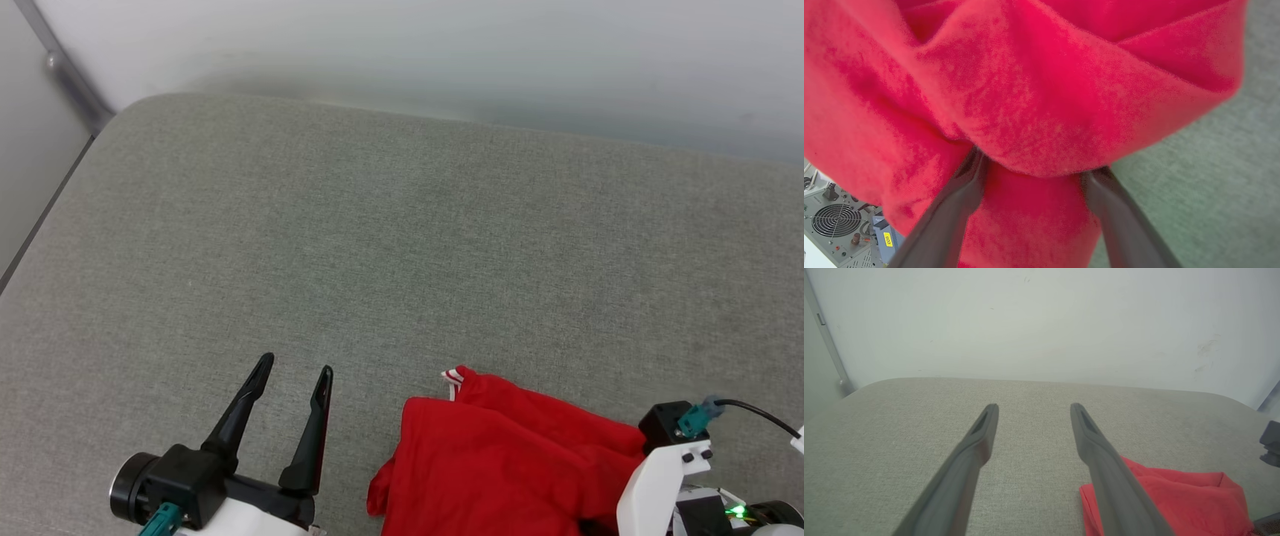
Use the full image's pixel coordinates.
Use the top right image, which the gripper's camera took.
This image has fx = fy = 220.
the spot at <1270, 55> distance from lens (millimeters) = 70
range the spot at <1273, 40> to the spot at <1204, 206> (millimeters) = 63
the spot at <1204, 206> distance to camera (millimeters) = 91
the spot at <1270, 31> depth estimate (millimeters) = 69
the spot at <1277, 152> distance from lens (millimeters) = 75
the spot at <1273, 40> distance from viewpoint (millimeters) = 69
